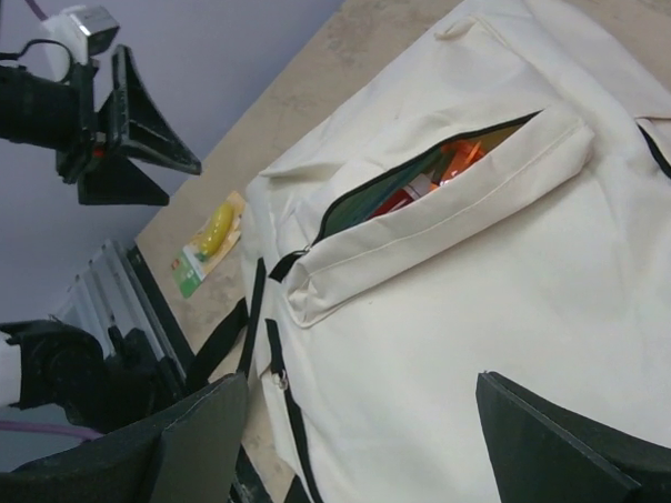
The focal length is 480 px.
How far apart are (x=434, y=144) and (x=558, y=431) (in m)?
0.22

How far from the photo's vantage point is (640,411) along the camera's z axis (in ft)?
0.68

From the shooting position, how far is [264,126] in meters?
0.66

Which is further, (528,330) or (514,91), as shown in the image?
(514,91)

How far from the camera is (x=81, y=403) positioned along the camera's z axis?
434mm

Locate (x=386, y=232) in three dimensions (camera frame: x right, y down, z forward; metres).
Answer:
(0.032, -0.011, 0.296)

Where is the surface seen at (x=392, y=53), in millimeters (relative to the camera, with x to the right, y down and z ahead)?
(69, -237, 575)

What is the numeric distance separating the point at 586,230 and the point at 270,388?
265mm

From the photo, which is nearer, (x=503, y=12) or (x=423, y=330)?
(x=423, y=330)

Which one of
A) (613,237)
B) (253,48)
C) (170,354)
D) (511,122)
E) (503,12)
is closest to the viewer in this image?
(613,237)

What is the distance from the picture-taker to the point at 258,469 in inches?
16.30

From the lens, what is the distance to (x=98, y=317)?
2.154 feet

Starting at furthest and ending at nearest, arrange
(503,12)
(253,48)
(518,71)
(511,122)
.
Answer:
(253,48), (503,12), (518,71), (511,122)

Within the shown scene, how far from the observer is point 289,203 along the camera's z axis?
393 mm

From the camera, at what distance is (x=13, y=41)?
55.1 cm

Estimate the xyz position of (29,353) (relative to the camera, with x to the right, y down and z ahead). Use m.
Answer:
(-0.249, 0.084, 0.408)

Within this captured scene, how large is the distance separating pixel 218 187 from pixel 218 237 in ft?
0.32

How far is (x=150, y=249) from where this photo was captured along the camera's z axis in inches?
26.63

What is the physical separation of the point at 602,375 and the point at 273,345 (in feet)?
0.77

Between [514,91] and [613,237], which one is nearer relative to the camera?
[613,237]

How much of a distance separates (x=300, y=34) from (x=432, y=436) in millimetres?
620

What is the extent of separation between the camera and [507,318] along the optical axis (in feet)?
0.89

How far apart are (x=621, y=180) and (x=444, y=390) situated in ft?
0.51
